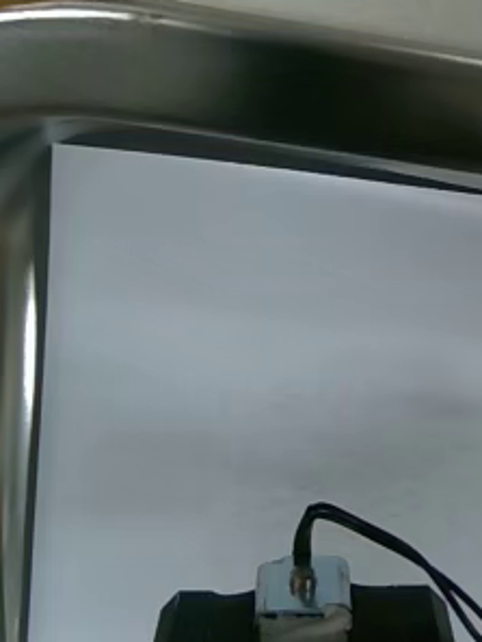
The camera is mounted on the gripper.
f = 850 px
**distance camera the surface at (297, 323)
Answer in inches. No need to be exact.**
5 in

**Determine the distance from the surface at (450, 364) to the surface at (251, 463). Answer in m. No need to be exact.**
0.04 m

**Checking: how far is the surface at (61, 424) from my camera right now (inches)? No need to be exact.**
5 in

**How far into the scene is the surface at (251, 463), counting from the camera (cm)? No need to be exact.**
14 cm

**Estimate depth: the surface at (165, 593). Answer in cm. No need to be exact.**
15 cm

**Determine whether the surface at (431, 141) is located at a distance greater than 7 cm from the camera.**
yes

